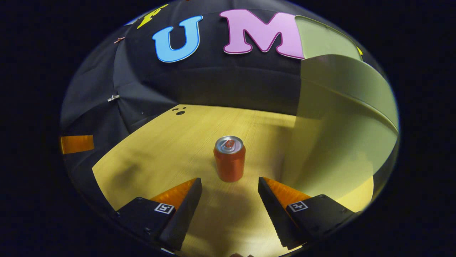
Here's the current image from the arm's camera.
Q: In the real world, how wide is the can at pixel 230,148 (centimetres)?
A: 5.6 cm
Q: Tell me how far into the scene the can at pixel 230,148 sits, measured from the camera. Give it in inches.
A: 8.0 in
